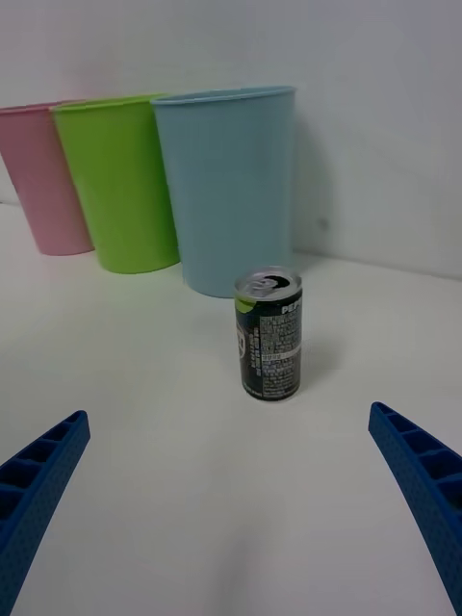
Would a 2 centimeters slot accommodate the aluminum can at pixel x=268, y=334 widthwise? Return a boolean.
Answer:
False
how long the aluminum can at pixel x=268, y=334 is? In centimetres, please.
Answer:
About 11 centimeters
